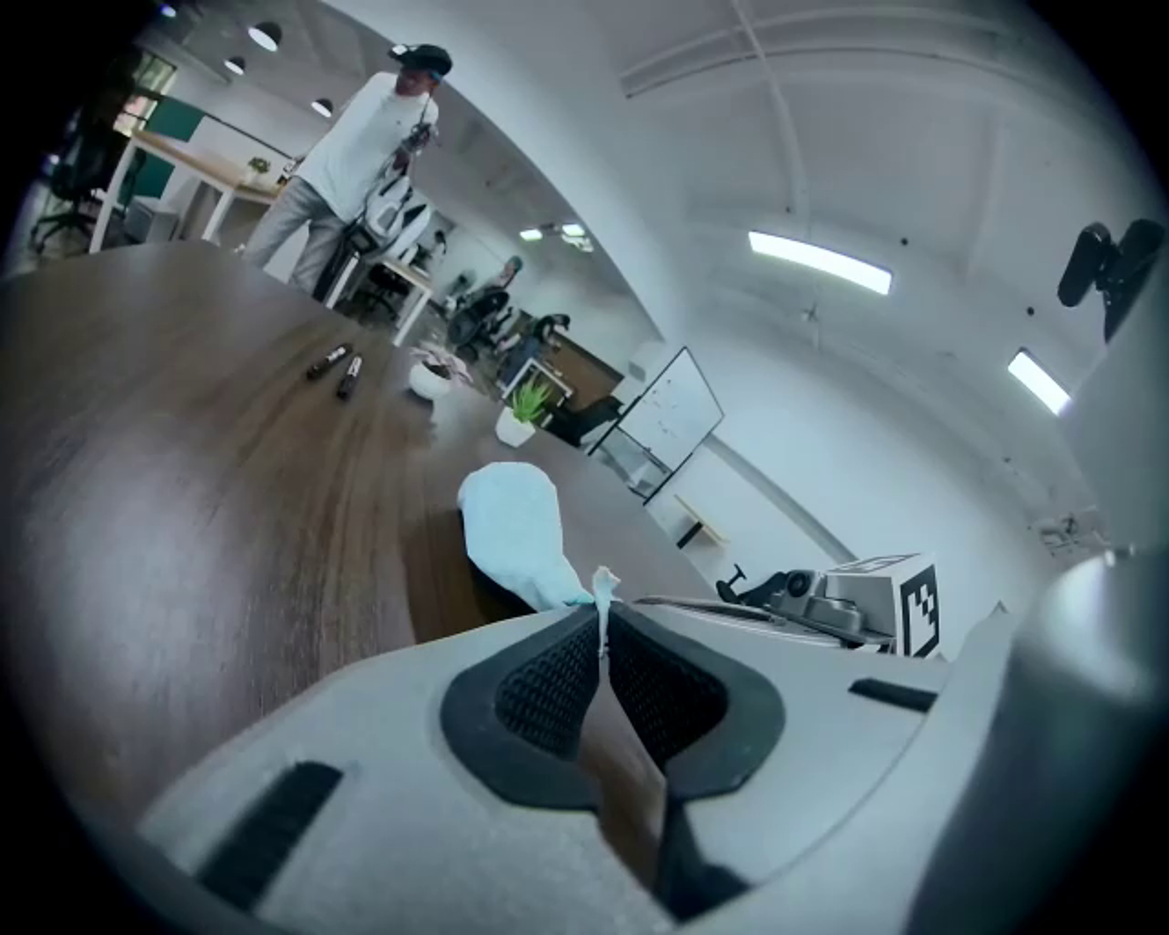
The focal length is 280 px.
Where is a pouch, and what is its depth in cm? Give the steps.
Position in the image: (516, 519)
Opposite edges: (468, 556), (562, 525)
Apparent size = √((562 - 468)² + (556 - 525)²) = 99 px
Real size ≈ 7.9 cm
Distance from the camera = focal length × real size / apparent size = 280 × 7.9 / 99 = 22.3 cm
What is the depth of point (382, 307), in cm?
277.3
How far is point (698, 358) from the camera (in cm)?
334.6
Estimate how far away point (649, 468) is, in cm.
287.3
